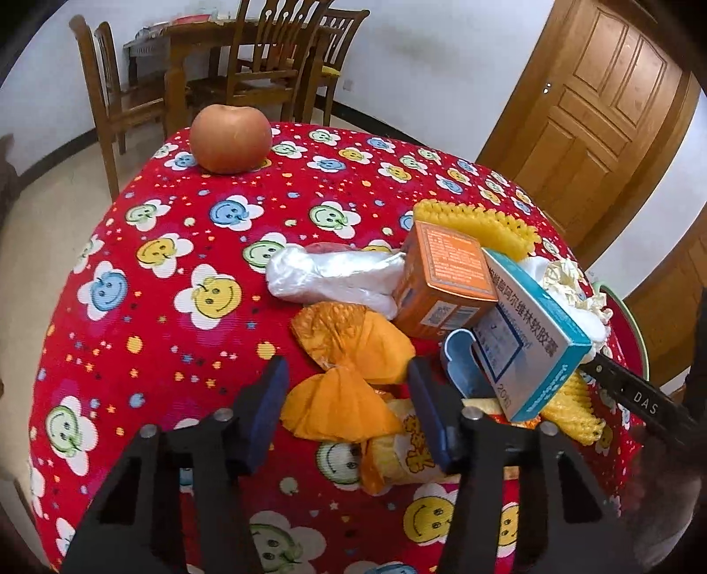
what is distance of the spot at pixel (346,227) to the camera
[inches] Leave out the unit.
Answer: 7.7
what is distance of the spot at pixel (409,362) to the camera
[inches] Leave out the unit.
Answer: 4.3
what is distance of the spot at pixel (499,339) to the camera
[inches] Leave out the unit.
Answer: 4.7
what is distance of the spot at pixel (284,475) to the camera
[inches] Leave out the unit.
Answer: 3.7
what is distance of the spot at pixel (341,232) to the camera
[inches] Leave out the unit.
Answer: 7.5
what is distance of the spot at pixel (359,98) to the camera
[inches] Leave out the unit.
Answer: 65.5
